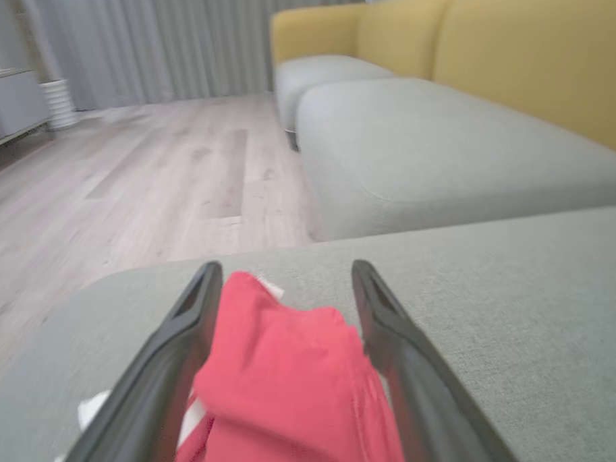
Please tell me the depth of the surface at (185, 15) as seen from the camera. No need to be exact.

about 2.9 meters

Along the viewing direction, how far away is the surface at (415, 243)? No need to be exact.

about 0.4 meters

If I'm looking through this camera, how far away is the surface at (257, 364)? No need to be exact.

about 0.2 meters

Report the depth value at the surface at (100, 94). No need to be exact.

about 3.1 meters

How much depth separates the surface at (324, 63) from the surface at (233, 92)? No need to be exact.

about 1.3 meters

